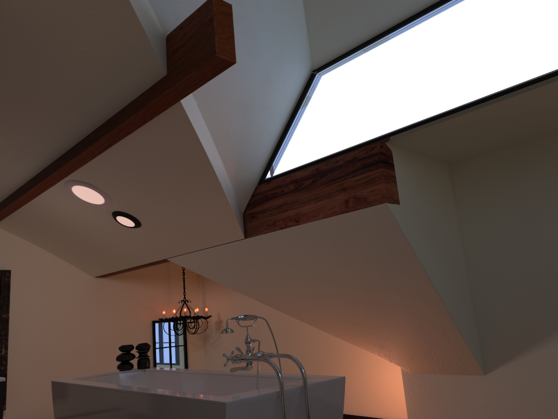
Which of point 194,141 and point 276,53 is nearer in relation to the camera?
point 194,141

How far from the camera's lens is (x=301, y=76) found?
10.2 ft

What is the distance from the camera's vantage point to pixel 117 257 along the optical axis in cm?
454

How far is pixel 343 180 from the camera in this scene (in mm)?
2847

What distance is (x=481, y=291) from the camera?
2996 millimetres

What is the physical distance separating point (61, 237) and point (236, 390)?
2.45 m

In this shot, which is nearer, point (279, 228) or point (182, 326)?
point (279, 228)

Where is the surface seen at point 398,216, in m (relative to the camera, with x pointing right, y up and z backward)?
(0.65, 0.07, -2.65)

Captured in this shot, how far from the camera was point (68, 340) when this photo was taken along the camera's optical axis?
4.97 m

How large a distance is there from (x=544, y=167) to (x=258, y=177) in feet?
5.82

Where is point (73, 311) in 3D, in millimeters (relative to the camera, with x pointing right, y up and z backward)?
(-2155, -868, -5058)

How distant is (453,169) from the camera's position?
3.20m

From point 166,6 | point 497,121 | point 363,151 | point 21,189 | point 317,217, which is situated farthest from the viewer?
point 21,189

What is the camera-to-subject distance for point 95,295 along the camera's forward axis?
5251mm

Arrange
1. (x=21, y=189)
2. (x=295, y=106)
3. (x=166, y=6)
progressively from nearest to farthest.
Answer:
(x=166, y=6), (x=295, y=106), (x=21, y=189)

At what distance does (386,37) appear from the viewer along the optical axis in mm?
2767

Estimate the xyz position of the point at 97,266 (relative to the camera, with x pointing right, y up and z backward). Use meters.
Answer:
(-1.85, -0.38, -4.93)

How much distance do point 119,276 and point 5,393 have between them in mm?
1586

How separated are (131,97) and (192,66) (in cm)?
53

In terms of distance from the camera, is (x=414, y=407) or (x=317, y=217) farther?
(x=414, y=407)

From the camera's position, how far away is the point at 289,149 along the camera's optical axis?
3268mm

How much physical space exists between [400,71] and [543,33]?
2.40 ft

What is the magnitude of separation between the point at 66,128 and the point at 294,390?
6.49 ft
